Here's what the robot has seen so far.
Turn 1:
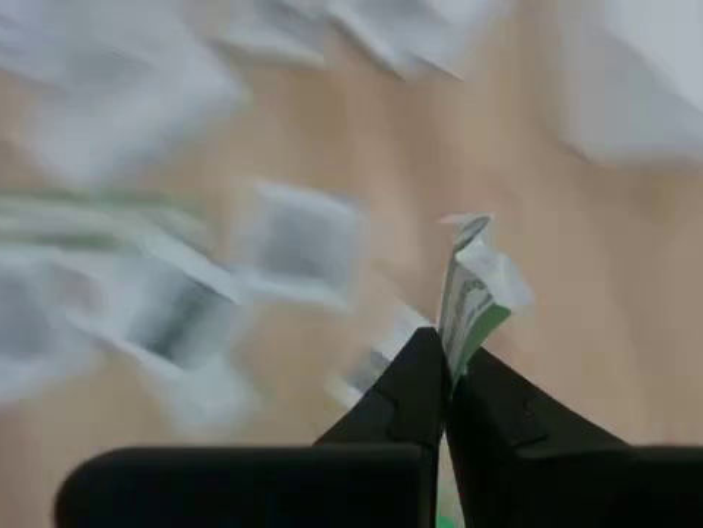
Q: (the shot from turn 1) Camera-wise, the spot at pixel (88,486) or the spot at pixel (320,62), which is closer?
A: The spot at pixel (88,486).
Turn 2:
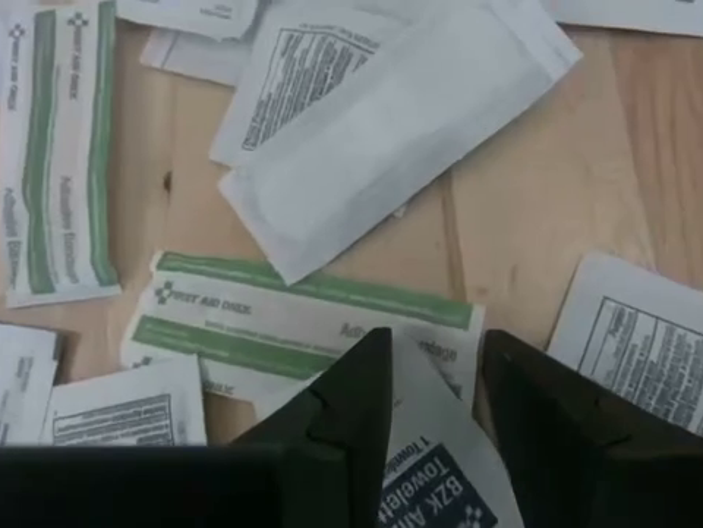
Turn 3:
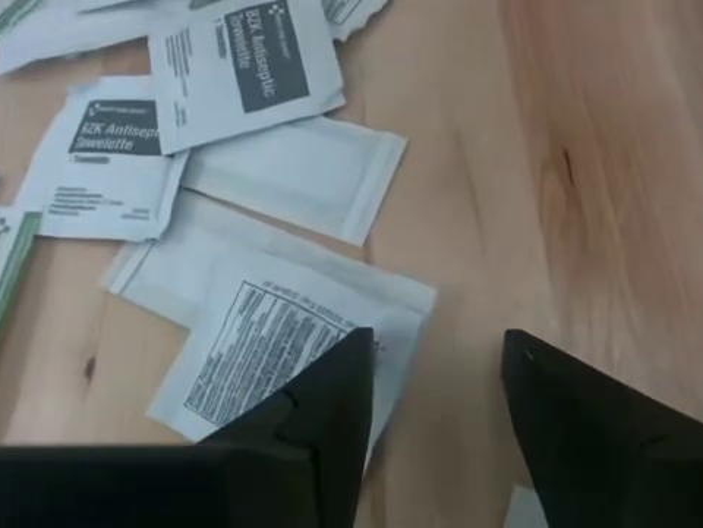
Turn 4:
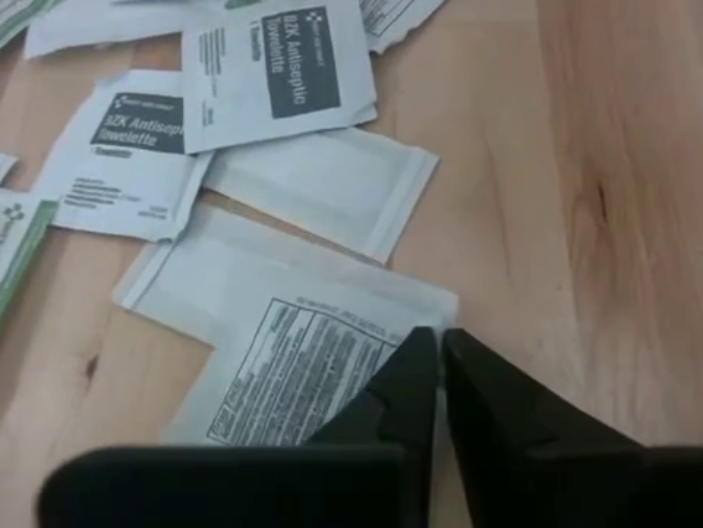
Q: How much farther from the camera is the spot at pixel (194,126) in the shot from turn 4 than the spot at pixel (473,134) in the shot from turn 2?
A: 3.1 centimeters.
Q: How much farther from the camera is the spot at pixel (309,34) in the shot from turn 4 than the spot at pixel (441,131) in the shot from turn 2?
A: 3.1 centimeters.
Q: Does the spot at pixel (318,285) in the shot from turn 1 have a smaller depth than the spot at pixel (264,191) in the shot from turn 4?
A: No.
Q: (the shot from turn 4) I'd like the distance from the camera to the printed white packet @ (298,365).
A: 11.5 centimeters.
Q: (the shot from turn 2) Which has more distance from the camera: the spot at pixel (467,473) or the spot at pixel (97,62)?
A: The spot at pixel (97,62).
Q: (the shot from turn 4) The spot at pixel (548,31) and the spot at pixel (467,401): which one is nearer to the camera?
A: The spot at pixel (467,401).
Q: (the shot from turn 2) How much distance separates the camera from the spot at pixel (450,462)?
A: 10.3 centimeters.
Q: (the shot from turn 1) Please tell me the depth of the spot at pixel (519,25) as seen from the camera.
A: 25.8 centimeters.
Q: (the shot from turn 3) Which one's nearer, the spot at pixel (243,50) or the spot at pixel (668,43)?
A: The spot at pixel (668,43).
